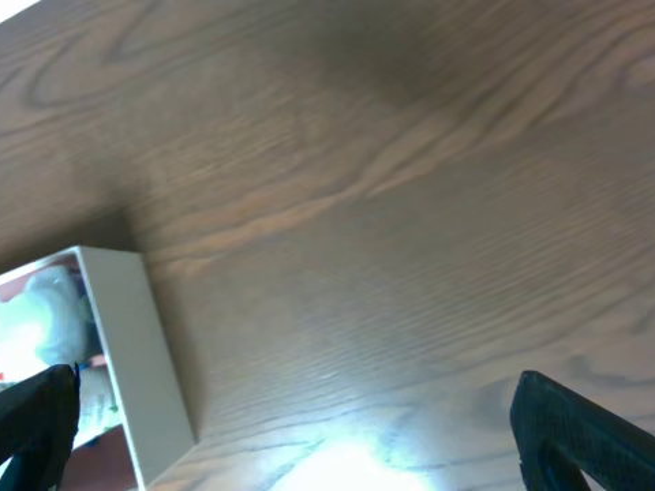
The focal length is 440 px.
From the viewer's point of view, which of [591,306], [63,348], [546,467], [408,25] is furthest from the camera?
[408,25]

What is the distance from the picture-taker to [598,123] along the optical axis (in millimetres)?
371

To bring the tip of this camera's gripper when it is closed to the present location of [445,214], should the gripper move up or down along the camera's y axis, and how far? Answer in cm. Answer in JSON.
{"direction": "up", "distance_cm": 6.0}

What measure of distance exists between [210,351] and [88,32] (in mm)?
360

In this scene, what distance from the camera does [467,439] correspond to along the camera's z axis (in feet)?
1.197

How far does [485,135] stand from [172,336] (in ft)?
1.086

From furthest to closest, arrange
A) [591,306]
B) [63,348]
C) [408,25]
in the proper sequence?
[408,25] → [591,306] → [63,348]

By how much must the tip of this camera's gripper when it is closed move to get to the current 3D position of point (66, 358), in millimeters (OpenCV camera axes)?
(-179, 46, 206)

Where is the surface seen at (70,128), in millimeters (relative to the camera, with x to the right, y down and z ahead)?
(-270, -123, 442)

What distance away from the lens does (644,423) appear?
349mm

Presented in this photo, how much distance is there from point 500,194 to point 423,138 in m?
0.079

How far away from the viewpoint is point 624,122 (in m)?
0.368

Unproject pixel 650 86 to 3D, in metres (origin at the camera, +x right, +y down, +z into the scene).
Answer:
(0.254, -0.126, 0.368)

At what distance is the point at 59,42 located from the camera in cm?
45.3

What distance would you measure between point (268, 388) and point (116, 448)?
160 mm

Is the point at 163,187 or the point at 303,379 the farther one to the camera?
the point at 163,187

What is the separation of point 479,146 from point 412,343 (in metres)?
0.174

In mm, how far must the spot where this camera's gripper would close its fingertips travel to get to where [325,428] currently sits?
311

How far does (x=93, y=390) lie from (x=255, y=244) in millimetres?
176

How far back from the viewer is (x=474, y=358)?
14.53 inches

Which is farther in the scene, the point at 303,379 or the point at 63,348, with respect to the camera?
the point at 303,379

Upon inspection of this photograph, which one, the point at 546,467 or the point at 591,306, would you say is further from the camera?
the point at 591,306

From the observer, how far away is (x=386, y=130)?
0.394 metres

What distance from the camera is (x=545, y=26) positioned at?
383 millimetres

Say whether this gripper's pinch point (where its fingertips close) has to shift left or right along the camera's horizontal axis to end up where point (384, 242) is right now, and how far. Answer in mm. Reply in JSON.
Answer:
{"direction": "right", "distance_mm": 55}

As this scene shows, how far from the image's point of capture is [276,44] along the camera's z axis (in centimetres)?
41.6

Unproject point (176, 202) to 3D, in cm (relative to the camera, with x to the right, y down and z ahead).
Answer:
(-14.6, -4.2, 41.7)
